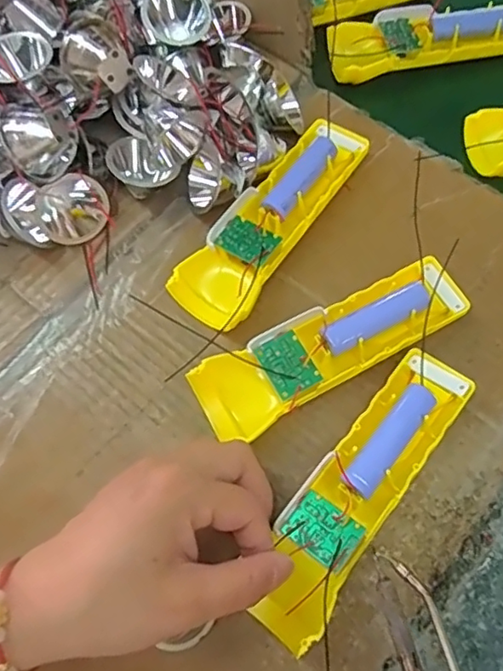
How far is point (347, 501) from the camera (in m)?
0.28
